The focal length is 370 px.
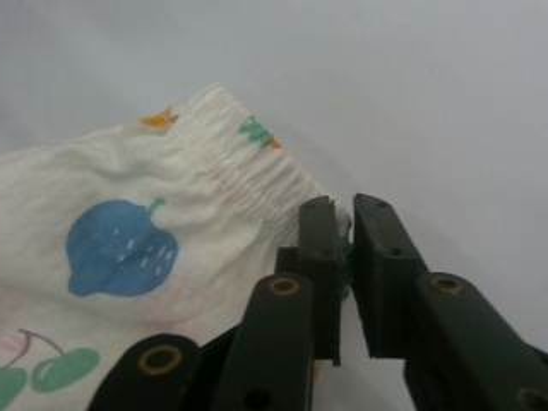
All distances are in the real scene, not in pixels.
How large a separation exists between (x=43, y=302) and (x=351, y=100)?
122 millimetres

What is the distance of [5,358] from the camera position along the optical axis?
8.4 centimetres

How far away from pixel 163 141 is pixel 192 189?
30 mm

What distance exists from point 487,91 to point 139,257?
0.490 ft

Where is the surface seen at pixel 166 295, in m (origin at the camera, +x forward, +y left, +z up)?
(0.088, 0.024, -0.021)

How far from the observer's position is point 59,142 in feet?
0.463

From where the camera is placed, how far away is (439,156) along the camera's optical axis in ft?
0.457

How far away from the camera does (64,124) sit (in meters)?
0.146

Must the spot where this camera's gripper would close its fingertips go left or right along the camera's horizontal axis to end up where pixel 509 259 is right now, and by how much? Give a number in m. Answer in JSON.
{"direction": "right", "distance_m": 0.064}

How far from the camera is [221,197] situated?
0.097m

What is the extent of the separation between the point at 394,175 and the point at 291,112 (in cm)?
4.7

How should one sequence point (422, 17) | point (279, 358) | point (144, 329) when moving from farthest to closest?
point (422, 17) → point (144, 329) → point (279, 358)

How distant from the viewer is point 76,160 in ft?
0.377

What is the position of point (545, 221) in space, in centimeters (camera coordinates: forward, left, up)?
(12.8, -10.0, -0.6)

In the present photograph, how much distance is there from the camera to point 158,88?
0.152 metres

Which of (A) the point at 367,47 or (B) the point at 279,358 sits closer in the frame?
(B) the point at 279,358

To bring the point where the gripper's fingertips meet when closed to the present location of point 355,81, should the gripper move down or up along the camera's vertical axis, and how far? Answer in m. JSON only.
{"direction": "up", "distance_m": 0.058}

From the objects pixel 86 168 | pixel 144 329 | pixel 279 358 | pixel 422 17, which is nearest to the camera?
pixel 279 358

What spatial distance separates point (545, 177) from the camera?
0.135 m

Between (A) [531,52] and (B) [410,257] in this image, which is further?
(A) [531,52]

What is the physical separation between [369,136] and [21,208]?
4.45 inches

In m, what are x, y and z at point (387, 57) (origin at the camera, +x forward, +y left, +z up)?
(0.158, -0.050, 0.065)

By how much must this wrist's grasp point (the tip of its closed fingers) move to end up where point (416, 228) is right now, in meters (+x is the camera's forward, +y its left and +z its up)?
(0.017, -0.032, -0.002)

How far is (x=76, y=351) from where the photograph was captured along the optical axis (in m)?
0.083

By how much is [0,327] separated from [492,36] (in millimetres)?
205

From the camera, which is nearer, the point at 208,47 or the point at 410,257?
the point at 410,257

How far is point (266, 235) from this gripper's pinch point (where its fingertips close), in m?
0.025
